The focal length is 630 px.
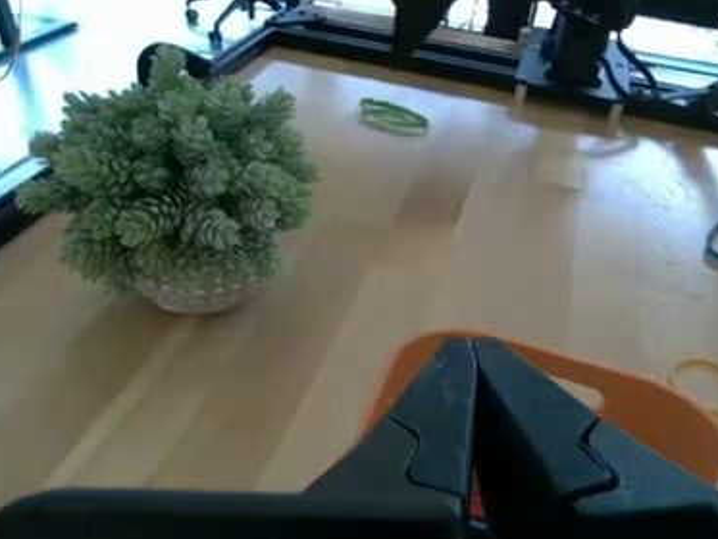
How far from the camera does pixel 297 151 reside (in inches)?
14.55

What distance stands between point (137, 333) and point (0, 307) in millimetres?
89

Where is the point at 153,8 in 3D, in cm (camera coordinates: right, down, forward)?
(-117.0, -148.7, 357.9)

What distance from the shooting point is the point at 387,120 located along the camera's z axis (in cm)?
62.6

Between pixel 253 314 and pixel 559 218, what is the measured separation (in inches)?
10.47

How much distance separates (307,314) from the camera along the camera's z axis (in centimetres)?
40.3

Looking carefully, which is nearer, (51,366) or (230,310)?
(51,366)

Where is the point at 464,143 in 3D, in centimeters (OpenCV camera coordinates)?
(10.3, -12.3, 60.0)

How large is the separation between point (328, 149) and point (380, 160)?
5.1cm

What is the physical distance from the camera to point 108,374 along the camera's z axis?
0.356 m

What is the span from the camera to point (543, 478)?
0.064 meters

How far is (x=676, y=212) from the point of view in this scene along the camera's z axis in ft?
1.718

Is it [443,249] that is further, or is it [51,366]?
[443,249]

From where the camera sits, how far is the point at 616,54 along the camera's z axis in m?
0.730

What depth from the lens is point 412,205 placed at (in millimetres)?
511

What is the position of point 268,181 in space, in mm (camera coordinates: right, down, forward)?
(-47, -46, 327)

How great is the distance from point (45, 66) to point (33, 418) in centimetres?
302.5

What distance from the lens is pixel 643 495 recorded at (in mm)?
56

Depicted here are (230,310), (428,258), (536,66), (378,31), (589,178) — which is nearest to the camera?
(230,310)

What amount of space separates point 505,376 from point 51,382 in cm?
32.6

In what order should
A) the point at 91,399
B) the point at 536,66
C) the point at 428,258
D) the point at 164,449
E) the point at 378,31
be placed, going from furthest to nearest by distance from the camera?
the point at 378,31 → the point at 536,66 → the point at 428,258 → the point at 91,399 → the point at 164,449

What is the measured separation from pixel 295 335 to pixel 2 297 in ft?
0.606

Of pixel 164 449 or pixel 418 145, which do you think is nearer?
pixel 164 449
